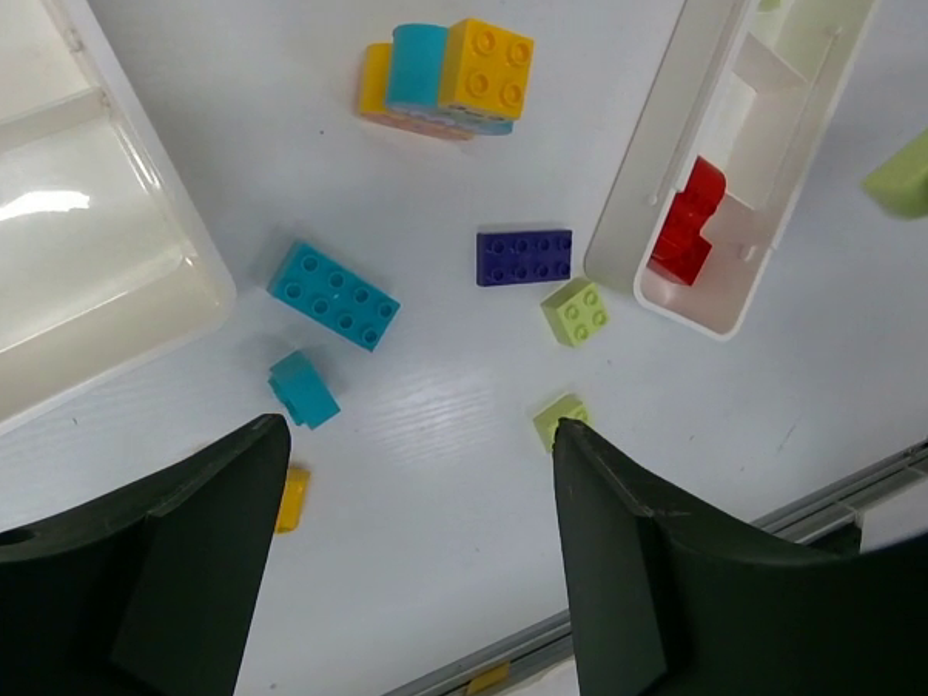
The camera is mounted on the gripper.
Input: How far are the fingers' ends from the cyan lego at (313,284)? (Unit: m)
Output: 0.180 m
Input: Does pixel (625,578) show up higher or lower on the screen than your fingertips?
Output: lower
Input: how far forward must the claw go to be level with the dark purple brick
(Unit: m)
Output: 0.200 m
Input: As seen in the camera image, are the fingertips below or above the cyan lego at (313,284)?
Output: below
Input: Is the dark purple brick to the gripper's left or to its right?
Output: right
